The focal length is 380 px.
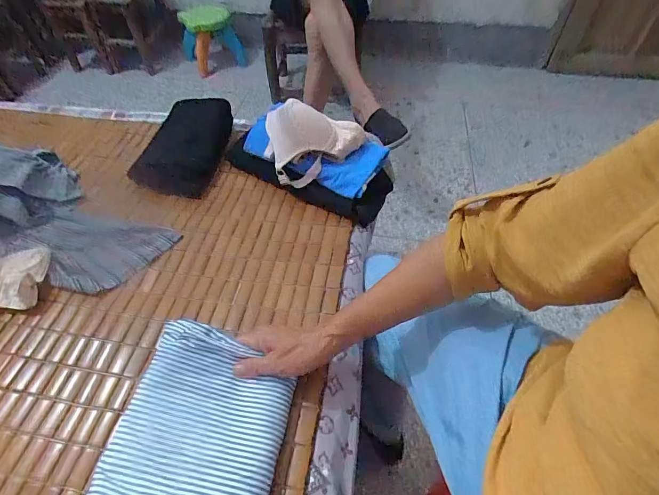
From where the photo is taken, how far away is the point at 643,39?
5.803ft

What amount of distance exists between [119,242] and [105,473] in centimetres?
36.9

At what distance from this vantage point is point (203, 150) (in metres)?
0.738

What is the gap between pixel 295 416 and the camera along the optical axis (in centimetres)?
43.9

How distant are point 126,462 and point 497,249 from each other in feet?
1.331

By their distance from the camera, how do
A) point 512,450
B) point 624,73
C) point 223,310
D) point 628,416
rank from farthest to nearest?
point 624,73 > point 223,310 > point 512,450 > point 628,416

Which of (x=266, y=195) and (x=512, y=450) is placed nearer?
(x=512, y=450)

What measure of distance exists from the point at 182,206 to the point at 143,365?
29.2 centimetres

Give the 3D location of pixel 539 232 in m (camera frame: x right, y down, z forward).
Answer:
(0.176, -0.012, 0.317)

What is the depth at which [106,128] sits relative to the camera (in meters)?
0.822

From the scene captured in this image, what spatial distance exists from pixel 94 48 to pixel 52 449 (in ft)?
7.145

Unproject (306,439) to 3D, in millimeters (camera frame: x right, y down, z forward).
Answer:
(-26, 219, 431)

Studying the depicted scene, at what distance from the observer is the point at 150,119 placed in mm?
861

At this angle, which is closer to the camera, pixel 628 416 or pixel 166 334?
pixel 628 416

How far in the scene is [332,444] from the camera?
0.437m

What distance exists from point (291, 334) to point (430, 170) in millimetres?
1169

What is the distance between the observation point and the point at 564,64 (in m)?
2.028

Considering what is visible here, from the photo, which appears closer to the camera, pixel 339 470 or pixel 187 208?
pixel 339 470

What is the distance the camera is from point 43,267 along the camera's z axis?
22.06 inches

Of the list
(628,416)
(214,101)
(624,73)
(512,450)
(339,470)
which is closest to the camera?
(628,416)

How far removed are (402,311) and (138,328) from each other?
0.369 meters

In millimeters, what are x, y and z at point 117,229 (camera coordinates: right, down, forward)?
(-353, -31, 629)

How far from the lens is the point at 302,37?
167.8 centimetres
